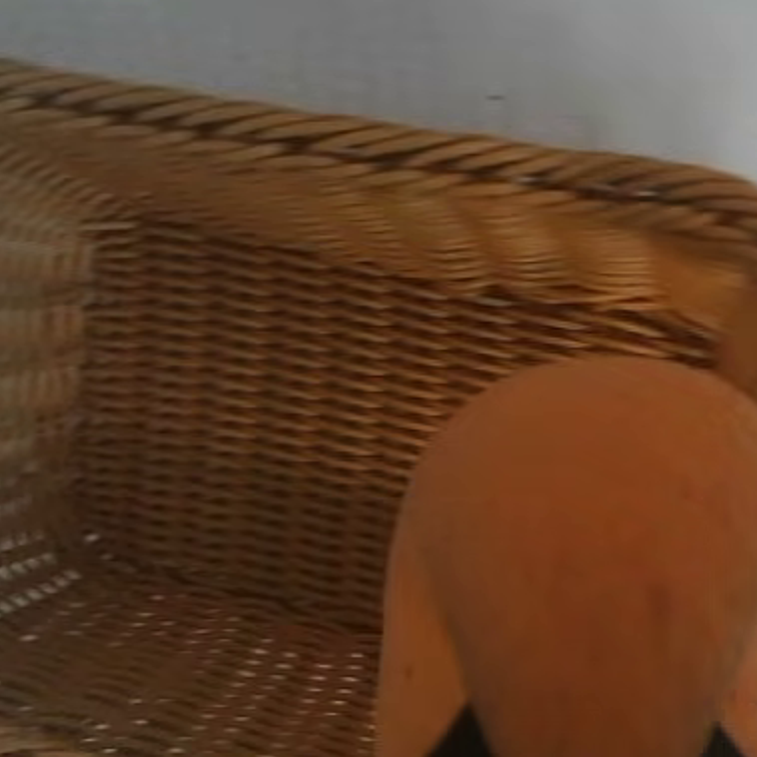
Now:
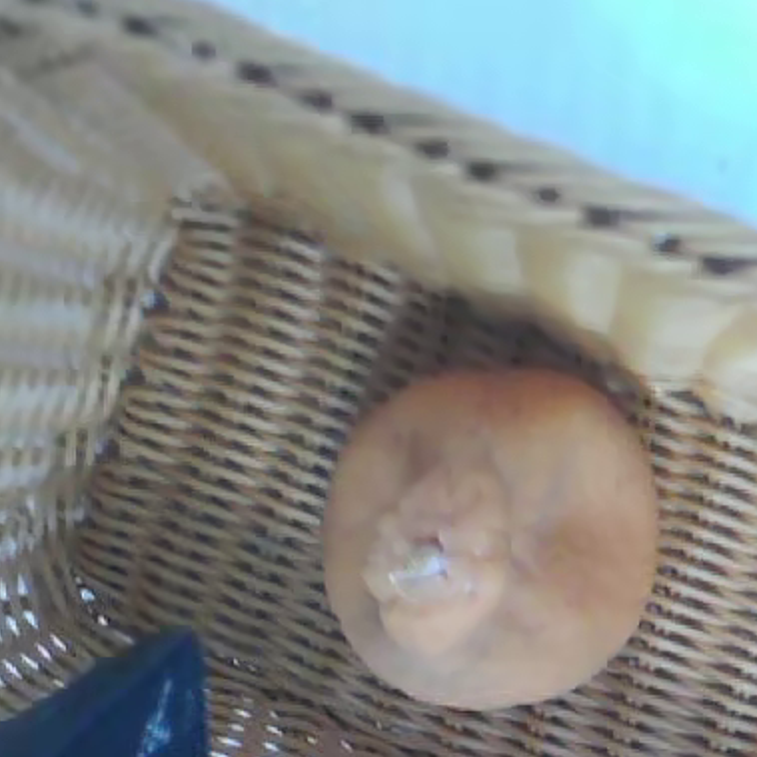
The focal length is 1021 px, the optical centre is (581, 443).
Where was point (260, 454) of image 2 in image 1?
[186, 404]
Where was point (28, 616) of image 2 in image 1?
[46, 556]
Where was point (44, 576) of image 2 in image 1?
[54, 525]
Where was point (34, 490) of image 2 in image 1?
[30, 458]
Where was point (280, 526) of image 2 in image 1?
[212, 458]
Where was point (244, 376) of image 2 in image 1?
[163, 344]
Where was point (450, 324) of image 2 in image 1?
[306, 270]
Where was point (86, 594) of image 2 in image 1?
[91, 537]
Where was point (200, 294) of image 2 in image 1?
[119, 287]
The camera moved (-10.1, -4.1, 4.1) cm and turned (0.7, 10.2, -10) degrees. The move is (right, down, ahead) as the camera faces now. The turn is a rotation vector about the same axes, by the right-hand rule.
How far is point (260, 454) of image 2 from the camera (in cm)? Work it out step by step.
Same point in image 1: (186, 404)
Lens distortion: small
With the camera's turn undone = (186, 404) rotated by (-0.7, -10.2, 10) degrees = (-26, 323)
Disparity in x = -26 - 260 = -286 px
Pixels from centre = -26 - 581 = -607 px
Depth = (focal length × move right - pixels from centre × move ahead) / disparity = (1021 × (-10.1) - (-607) × 4.1) / (-286) = (-10312.1 - (-2488.7)) / (-286) = -7823.4 / (-286) = 27.4 cm
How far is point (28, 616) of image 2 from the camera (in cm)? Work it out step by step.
Same point in image 1: (46, 556)
Lens distortion: small
With the camera's turn undone = (46, 556) rotated by (-0.7, -10.2, 10) degrees = (-227, 460)
Disparity in x = -227 - 28 = -255 px
Pixels from centre = -227 - 581 = -808 px
Depth = (focal length × move right - pixels from centre × move ahead) / disparity = (1021 × (-10.1) - (-808) × 4.1) / (-255) = (-10312.1 - (-3312.8)) / (-255) = -6999.3 / (-255) = 27.4 cm
